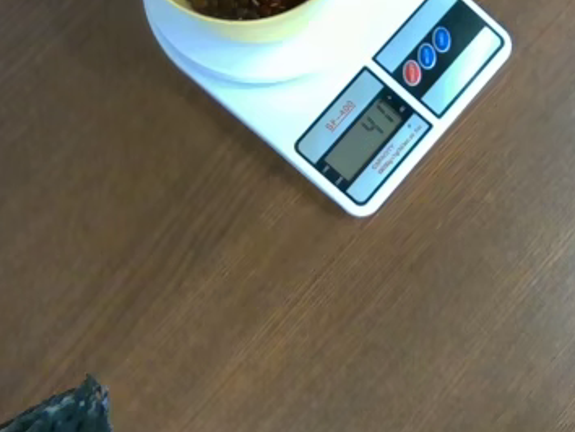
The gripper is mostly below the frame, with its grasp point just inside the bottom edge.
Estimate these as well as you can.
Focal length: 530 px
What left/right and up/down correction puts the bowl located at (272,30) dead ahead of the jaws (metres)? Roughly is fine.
Left 0.05 m and up 0.05 m

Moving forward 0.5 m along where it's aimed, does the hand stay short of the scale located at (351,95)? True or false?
False

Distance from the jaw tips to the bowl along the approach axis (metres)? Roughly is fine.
0.22 m

